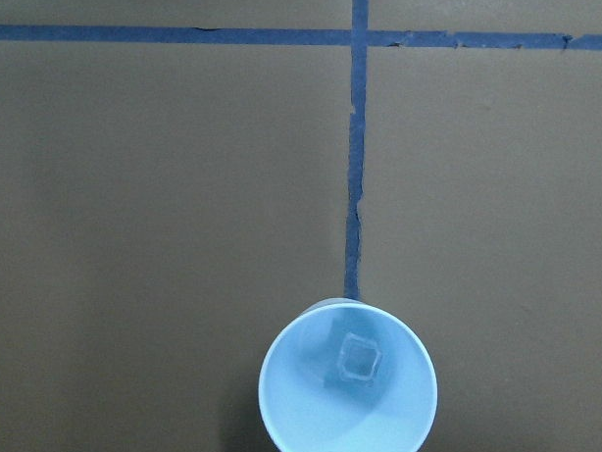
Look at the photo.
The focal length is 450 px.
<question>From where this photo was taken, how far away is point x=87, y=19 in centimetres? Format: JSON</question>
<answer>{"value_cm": 28.3}</answer>
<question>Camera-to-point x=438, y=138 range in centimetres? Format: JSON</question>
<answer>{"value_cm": 27.7}</answer>
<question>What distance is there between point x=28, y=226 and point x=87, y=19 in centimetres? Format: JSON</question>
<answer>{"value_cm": 13.5}</answer>
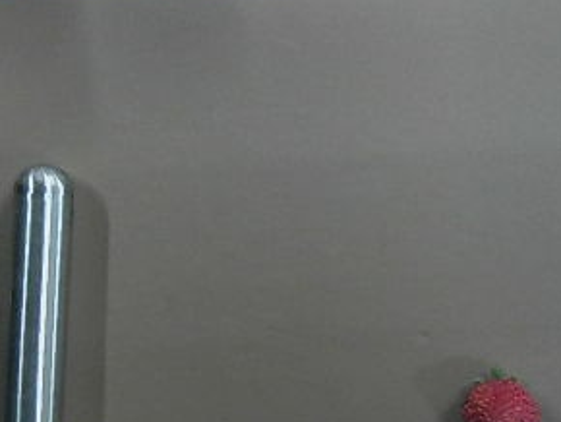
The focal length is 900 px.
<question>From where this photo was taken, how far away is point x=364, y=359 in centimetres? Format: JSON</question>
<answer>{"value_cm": 38.2}</answer>
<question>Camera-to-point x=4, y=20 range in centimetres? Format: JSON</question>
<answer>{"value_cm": 37.5}</answer>
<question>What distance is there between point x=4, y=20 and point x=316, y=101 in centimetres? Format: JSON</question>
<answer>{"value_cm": 13.4}</answer>
